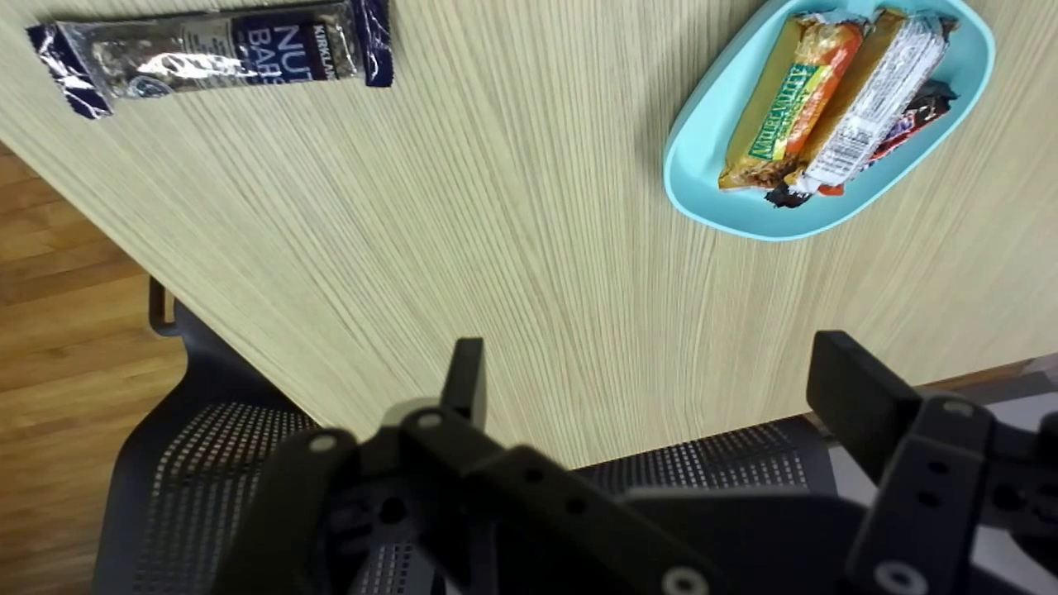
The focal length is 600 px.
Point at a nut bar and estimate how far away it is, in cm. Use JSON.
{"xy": [216, 49], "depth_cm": 29.2}
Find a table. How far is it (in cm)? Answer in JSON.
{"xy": [529, 207], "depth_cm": 43.5}
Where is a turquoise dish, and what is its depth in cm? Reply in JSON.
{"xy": [702, 173], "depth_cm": 43.2}
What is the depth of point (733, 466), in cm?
85.2
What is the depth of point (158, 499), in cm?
73.7
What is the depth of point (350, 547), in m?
0.103
